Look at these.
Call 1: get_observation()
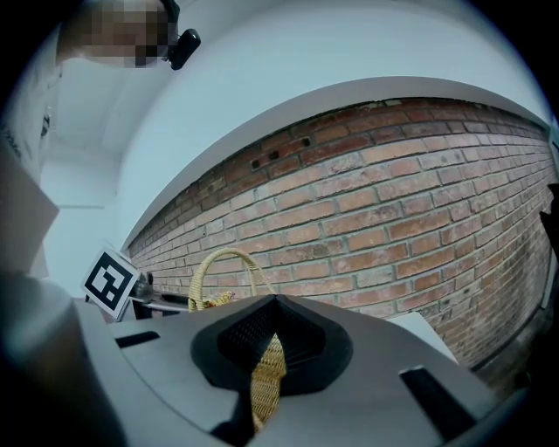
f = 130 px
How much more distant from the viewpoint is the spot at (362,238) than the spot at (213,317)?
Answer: That's about 276 millimetres.
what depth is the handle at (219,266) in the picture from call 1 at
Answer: 539 millimetres or so.
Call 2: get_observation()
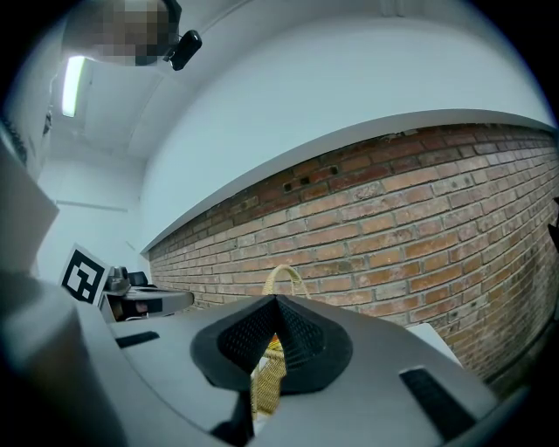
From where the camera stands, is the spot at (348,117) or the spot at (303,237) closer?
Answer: The spot at (348,117) is closer.
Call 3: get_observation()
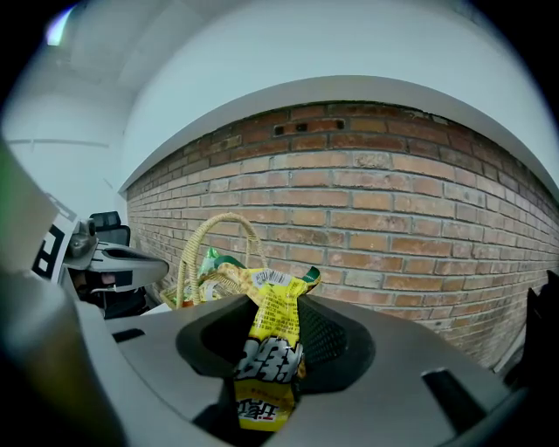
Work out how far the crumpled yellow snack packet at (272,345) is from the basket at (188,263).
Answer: 113 millimetres
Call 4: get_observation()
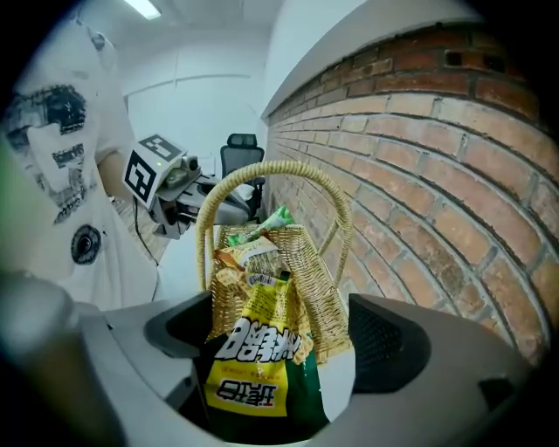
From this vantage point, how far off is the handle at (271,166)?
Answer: 80 millimetres, roughly.
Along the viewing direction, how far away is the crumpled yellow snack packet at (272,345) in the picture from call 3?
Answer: That's 81 millimetres.
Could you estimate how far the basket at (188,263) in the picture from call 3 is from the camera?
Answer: Maybe 123 millimetres.
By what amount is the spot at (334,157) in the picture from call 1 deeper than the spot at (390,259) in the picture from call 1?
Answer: 53 millimetres, approximately.
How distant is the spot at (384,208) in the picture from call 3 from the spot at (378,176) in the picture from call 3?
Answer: Close to 89 millimetres.
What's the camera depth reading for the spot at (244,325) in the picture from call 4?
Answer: That's 81 millimetres.
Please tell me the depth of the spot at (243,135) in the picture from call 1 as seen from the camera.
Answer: It's roughly 364 millimetres from the lens.
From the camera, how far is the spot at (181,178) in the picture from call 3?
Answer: Depth: 605 millimetres.
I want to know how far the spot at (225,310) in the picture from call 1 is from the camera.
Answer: The camera is 76 millimetres from the spot at (225,310) in the picture from call 1.
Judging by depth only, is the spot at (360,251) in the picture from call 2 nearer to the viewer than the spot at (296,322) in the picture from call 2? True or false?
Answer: False
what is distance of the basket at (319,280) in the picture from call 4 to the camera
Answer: Somewhere near 176 millimetres.
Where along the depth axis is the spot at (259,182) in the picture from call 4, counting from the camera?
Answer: Roughly 1226 millimetres from the viewpoint.
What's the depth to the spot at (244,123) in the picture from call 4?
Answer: Its depth is about 1807 millimetres.
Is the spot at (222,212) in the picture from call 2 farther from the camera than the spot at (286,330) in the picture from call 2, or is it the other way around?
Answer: That's the spot at (222,212) in the picture from call 2.
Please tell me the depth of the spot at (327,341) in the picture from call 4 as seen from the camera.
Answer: Depth: 114 millimetres.
